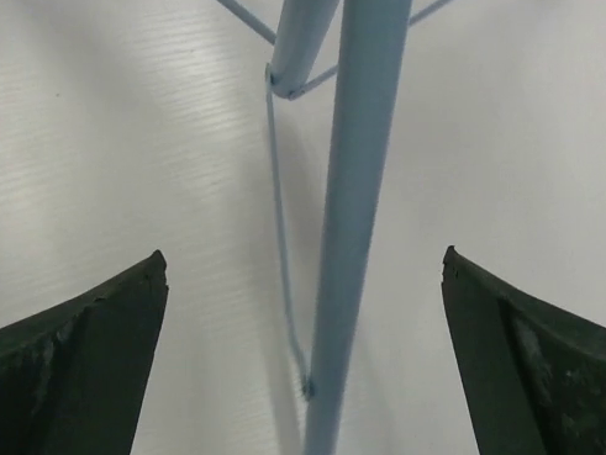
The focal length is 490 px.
From where this photo was taken, how far away is pixel (127, 337)?
A) 26.8 cm
B) 8.3 cm
C) 12.2 cm
D) 18.1 cm
C)

From where this photo was taken, how far away is pixel (109, 30)?
A) 27.9 cm
B) 8.6 cm
C) 15.5 cm
D) 4.8 cm
A)

From where this photo was taken, how far away is pixel (573, 265)?
A) 30.9 cm
B) 4.2 cm
C) 8.2 cm
D) 15.9 cm
A)

From where this photo was taken, how far away is pixel (204, 143)?
A) 70.0 cm
B) 28.2 cm
C) 44.4 cm
D) 110.2 cm
B)

From where this photo was taken, how far away is pixel (49, 285)?
A) 26.5 cm
B) 17.5 cm
A)

From where this photo was taken, how far away is pixel (453, 286)?
A) 13.7 cm
B) 22.9 cm
A)

Quick one: depth of pixel (157, 228)?
A) 27.5 cm
B) 43.6 cm
A)

how far pixel (453, 286) from pixel (49, 285)
A) 4.6 cm
B) 13.0 cm
C) 7.7 cm
D) 22.0 cm
D)

